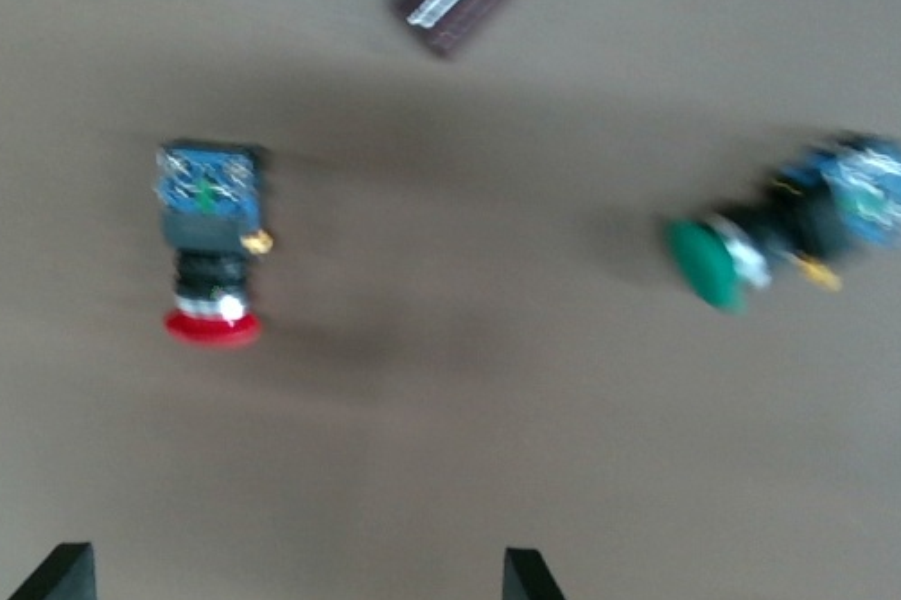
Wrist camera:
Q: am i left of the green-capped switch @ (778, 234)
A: Yep
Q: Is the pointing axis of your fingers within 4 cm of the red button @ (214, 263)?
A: Nope
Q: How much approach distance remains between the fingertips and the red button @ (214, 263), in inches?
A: Around 4.7 in forward.
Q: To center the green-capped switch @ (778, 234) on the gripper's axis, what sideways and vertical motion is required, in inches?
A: Go 6.7 in right and 3.0 in up.
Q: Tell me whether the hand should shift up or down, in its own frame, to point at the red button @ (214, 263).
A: Shift up.
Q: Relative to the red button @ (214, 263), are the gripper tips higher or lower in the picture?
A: The gripper tips are lower in the picture.
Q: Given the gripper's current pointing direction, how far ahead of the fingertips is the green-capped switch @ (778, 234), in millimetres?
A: Roughly 99 mm.
